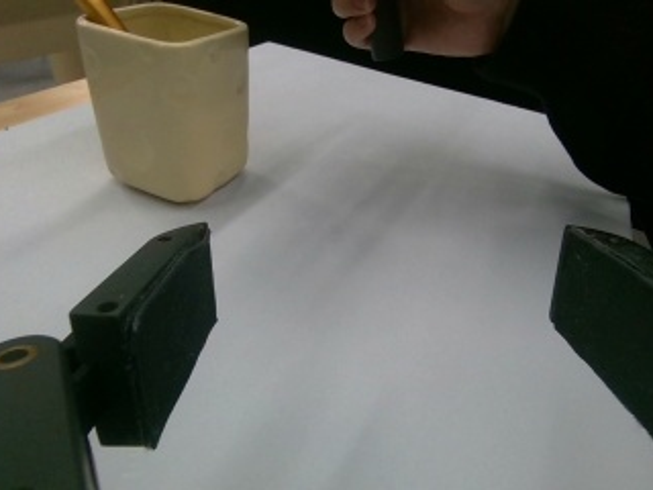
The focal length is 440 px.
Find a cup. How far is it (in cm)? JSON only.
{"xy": [166, 68], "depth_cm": 25.0}
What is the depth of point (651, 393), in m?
0.073
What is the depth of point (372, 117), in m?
0.473
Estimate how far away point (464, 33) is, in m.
0.303
